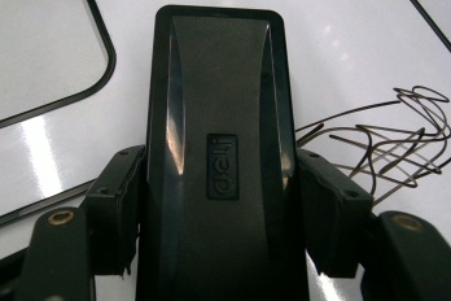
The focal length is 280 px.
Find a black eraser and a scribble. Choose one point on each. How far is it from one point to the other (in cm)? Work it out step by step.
Black eraser: at (217, 151), depth: about 7.9 cm
Scribble: at (392, 139), depth: about 12.7 cm
Difference across the image: about 8.5 cm
Depth difference = 12.7 - 7.9 = 4.8 cm
Total distance = sqrt(difference across the image^2 + depth difference^2) = sqrt(8.5^2 + 4.8^2) = 9.8 cm
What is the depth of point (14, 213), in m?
0.109
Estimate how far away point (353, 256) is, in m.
0.063
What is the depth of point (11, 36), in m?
0.135
